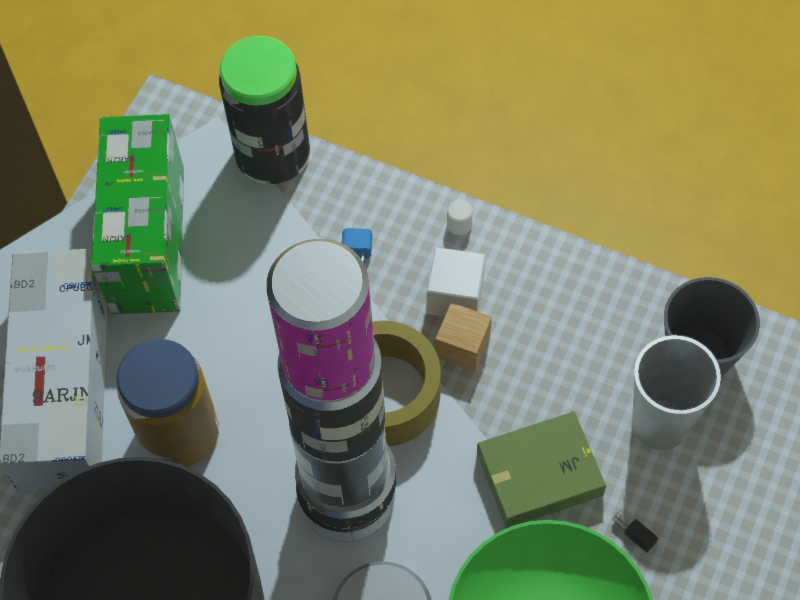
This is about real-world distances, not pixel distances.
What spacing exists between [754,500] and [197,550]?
0.487 m

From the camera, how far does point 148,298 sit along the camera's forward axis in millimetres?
1400

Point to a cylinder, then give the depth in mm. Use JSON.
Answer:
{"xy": [459, 217], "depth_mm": 1435}

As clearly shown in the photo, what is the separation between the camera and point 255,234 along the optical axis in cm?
146.3

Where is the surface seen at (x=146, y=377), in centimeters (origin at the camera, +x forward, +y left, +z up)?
(125.6, 20.9, -6.4)

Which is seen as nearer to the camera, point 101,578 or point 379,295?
point 101,578

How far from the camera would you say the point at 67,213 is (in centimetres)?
147.8

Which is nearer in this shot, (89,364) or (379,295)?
(89,364)

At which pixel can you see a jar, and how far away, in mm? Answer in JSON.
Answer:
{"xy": [264, 109], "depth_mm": 1370}

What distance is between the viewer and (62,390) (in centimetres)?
131.6

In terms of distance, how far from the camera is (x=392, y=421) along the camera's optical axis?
132.1cm

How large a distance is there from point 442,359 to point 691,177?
1004 mm

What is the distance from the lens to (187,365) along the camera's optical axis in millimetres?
1260

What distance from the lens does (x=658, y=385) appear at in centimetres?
135.1

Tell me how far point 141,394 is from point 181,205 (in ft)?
0.902

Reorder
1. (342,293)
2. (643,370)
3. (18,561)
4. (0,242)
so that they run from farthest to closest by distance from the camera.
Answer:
(0,242)
(643,370)
(18,561)
(342,293)

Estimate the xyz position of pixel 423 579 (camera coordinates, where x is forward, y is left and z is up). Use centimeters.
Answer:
(130.6, -2.0, -24.0)

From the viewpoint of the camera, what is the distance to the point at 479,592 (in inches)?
50.56

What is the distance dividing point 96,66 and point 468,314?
1221 millimetres
